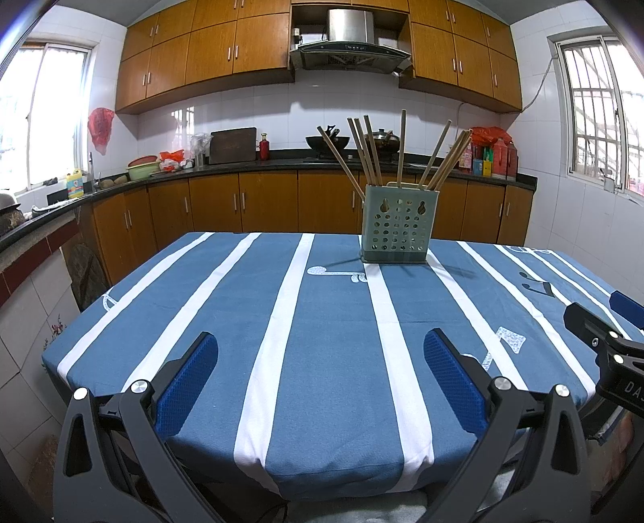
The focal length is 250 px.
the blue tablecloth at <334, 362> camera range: 23.6 centimeters
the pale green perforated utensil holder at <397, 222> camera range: 42.2 centimeters
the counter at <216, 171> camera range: 144.3 centimeters
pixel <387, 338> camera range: 26.7 centimeters
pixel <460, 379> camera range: 7.5 centimeters
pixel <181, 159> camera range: 183.3 centimeters
